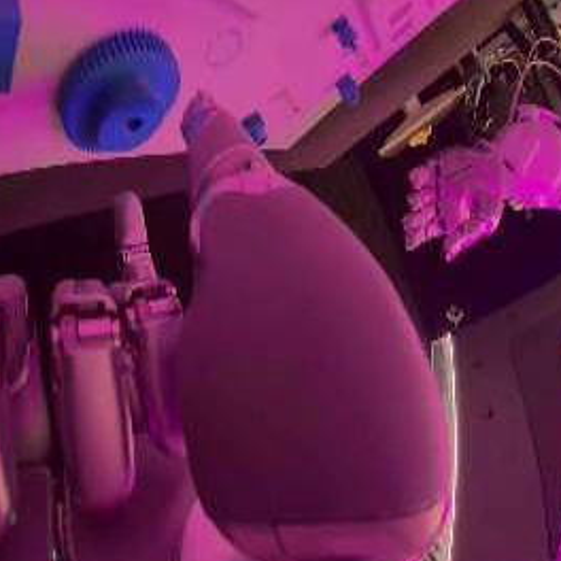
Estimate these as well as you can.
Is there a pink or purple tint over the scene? Yes, the scene has a strong pink-purple tint.
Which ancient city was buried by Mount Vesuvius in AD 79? Pompeii was buried by the eruption of Mount Vesuvius in AD 79.
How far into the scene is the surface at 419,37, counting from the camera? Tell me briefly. Maybe 29 cm.
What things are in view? A large robot hand, a second robot hand, a toothed blue gear, some small blue pieces, a pale work surface and some wires are in view.
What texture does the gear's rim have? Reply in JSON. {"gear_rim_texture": "ridged with teeth"}
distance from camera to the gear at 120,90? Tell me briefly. The camera is 9 cm from the gear at 120,90.
